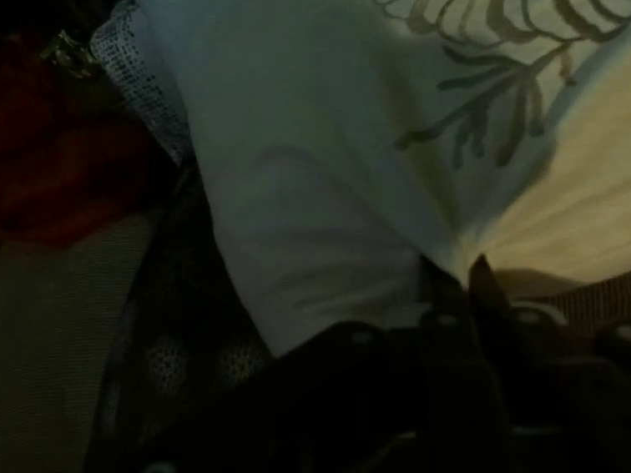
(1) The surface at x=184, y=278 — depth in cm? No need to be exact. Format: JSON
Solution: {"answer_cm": 57}
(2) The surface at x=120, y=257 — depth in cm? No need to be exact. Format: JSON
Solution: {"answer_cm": 95}
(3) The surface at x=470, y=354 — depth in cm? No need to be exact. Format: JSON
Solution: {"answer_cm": 11}
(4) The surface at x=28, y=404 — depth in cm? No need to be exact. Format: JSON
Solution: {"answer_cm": 90}
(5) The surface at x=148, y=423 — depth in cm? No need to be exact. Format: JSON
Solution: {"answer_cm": 54}
